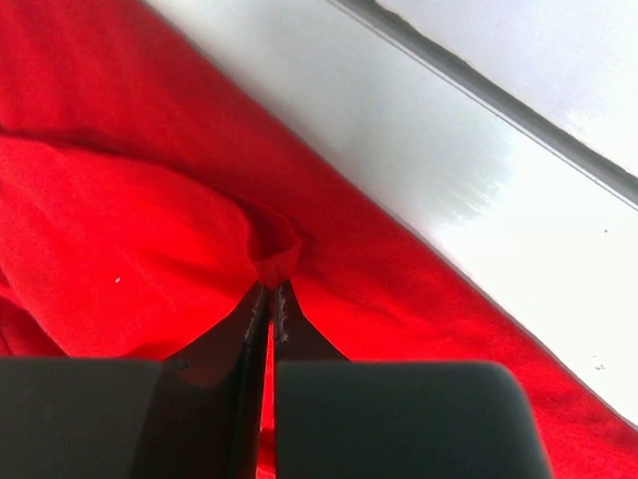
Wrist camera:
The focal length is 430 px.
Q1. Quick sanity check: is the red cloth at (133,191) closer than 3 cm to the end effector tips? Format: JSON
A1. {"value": false}

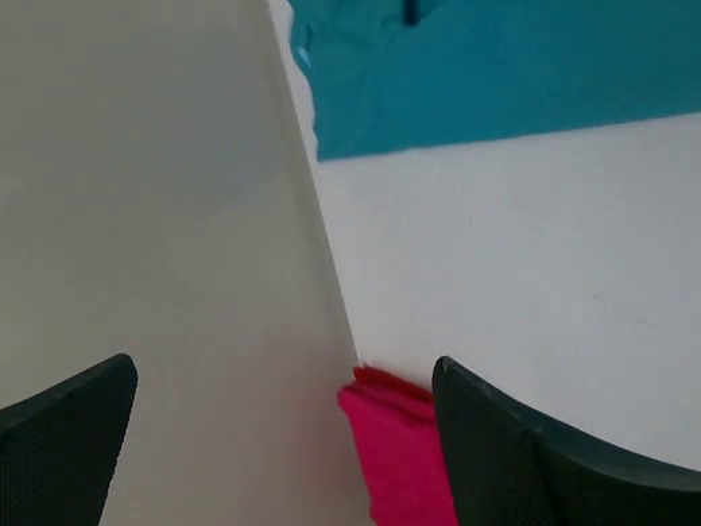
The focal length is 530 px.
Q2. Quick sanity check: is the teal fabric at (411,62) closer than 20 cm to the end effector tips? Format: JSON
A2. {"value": false}

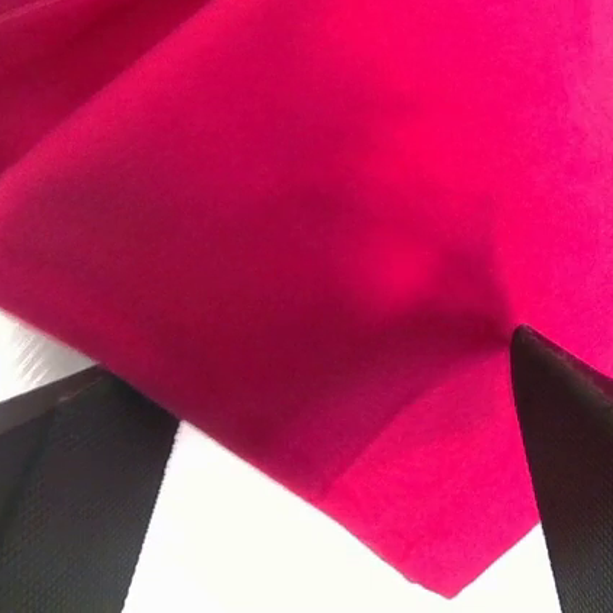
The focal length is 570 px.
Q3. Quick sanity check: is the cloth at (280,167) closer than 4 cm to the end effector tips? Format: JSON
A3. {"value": false}

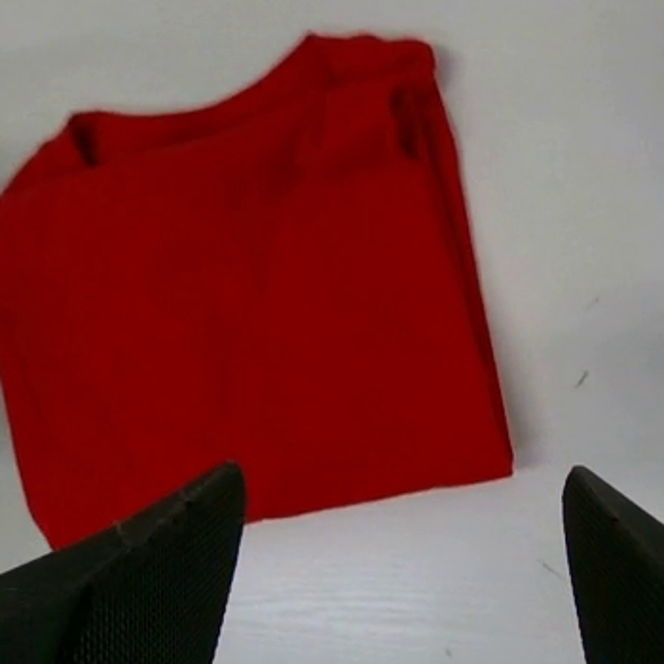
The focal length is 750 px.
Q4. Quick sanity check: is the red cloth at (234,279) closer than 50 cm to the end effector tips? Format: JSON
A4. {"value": true}

